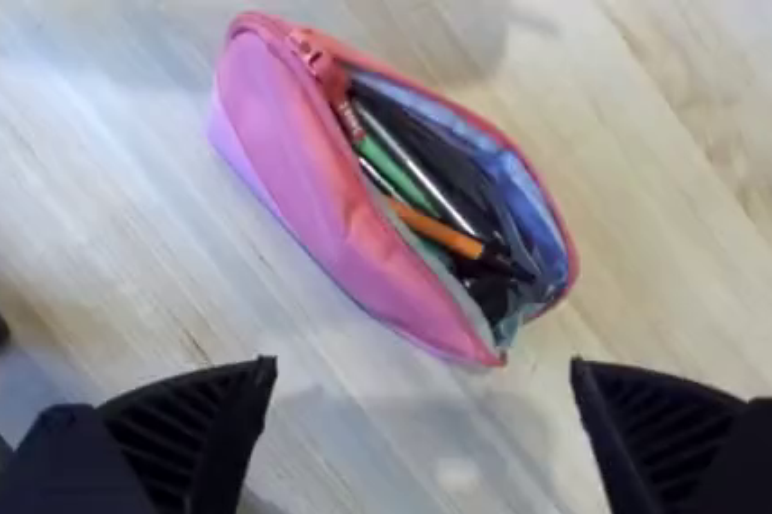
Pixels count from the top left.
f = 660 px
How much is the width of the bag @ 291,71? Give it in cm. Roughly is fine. 11 cm
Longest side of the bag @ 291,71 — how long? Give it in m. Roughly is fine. 0.23 m
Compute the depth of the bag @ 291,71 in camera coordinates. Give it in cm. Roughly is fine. 31 cm
